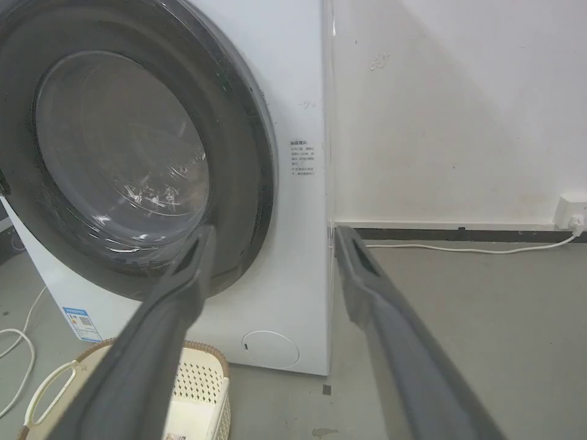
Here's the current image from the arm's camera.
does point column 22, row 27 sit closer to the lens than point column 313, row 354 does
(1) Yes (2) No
1
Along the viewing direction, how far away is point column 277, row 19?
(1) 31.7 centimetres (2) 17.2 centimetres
1
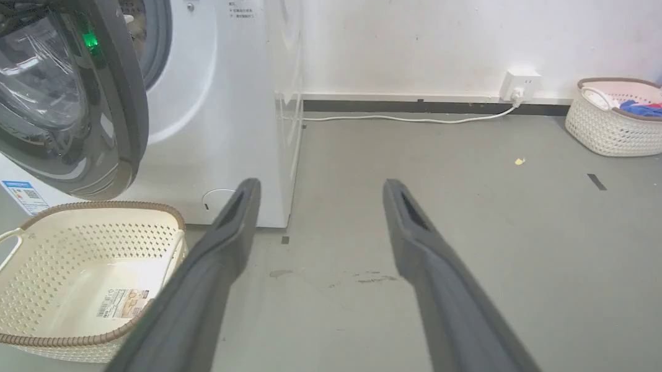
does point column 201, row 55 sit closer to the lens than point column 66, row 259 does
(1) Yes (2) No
1
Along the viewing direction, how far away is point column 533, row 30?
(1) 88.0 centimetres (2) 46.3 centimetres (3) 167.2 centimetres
1
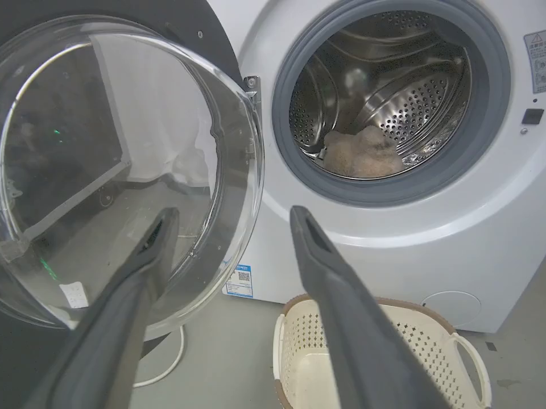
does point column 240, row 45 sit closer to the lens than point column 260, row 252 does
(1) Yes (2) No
1
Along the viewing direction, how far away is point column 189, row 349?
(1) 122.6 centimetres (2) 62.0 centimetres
2
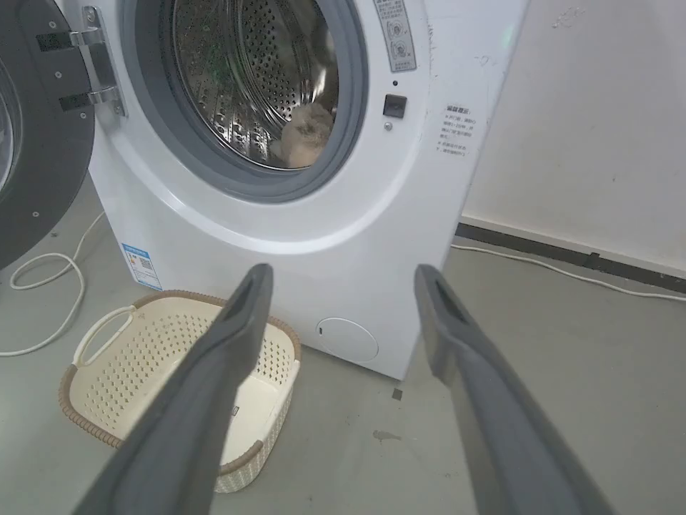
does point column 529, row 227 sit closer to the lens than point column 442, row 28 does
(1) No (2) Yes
1
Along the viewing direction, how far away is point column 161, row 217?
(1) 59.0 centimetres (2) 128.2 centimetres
1
